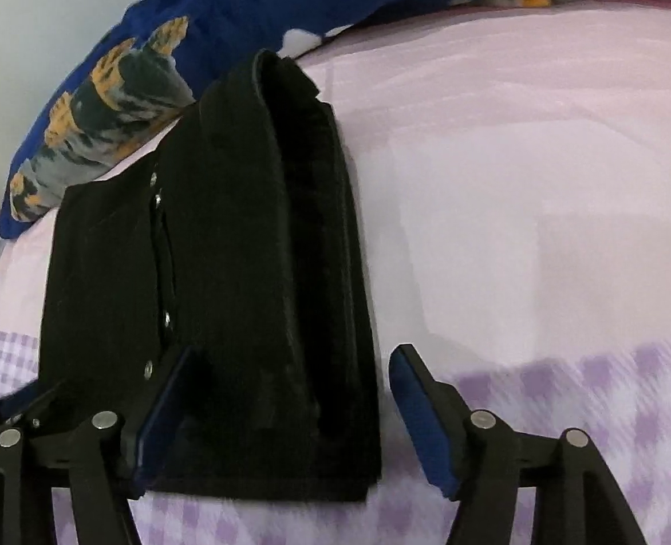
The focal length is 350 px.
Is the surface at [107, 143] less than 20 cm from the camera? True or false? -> false
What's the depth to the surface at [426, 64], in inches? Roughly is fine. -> around 8 in
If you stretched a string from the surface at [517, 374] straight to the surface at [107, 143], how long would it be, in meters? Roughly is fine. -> around 0.38 m
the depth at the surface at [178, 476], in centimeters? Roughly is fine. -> around 12 cm
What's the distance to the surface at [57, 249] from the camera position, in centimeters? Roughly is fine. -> around 22 cm
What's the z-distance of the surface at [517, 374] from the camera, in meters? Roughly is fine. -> around 0.12 m
